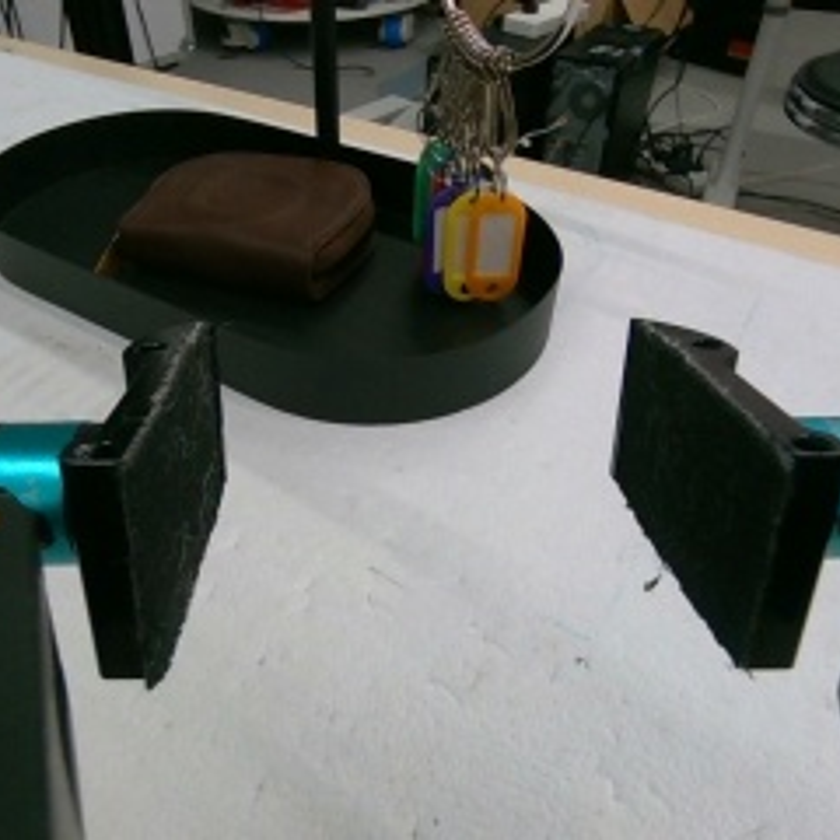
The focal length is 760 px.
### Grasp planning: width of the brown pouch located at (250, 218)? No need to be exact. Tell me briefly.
Roughly 0.11 meters.

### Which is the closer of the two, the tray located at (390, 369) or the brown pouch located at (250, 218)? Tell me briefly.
The tray, it seems.

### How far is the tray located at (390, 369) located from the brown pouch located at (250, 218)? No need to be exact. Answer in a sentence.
It's about 0.12 meters.

